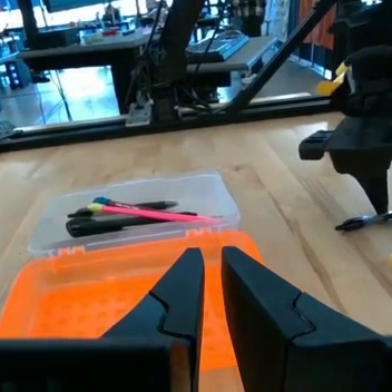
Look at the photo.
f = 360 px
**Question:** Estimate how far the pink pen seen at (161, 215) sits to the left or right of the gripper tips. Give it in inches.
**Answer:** The horizontal offset in the image from the tool tip to the pink pen seen at (161, 215) is 1.1 inches to the left.

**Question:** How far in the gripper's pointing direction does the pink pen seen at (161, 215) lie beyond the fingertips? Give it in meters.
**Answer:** The approach depth from the fingertips to the pink pen seen at (161, 215) is about 0.276 meters.

